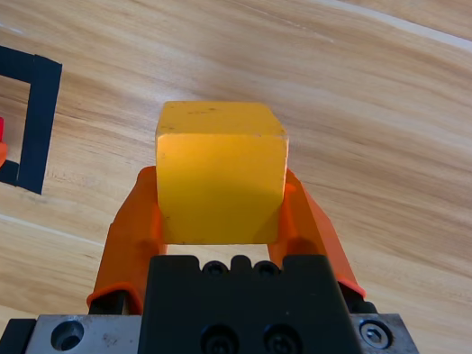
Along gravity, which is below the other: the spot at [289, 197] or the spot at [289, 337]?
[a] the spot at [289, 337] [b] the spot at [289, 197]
b
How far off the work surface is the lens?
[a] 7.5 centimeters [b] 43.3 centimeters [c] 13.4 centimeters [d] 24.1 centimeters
d
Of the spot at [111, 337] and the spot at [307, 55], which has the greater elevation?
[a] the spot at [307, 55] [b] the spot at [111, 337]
b
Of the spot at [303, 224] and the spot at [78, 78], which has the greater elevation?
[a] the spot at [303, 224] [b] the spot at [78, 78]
a
